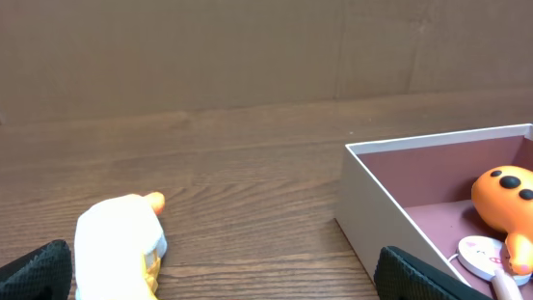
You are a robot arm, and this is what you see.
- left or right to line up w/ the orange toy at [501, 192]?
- Right
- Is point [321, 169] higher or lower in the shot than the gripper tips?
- Higher
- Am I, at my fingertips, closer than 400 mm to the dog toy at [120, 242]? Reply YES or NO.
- YES
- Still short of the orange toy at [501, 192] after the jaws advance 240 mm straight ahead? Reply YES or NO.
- NO
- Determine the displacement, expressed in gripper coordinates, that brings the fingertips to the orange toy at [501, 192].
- 247 mm to the right, 88 mm down, 161 mm forward
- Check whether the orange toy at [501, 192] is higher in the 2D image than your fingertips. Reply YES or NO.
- YES
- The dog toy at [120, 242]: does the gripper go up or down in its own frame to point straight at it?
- Down
